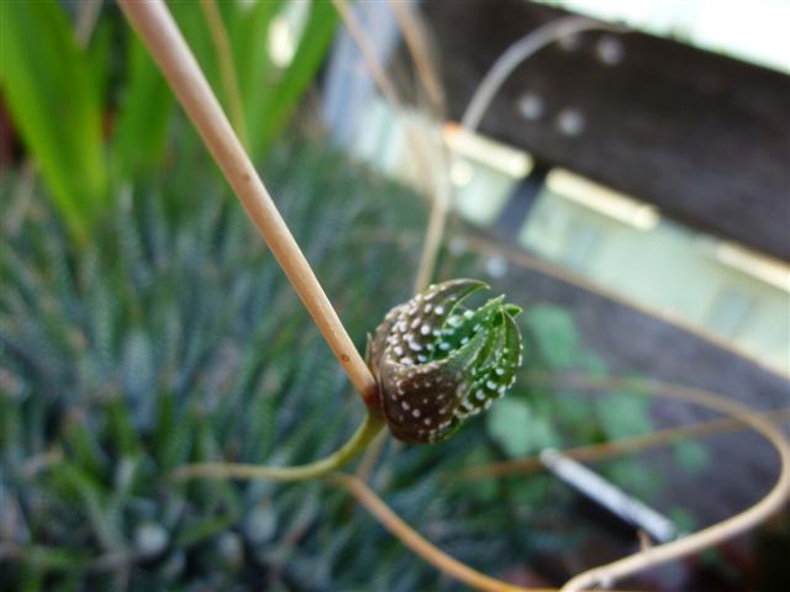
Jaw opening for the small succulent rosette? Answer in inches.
0.8 in.

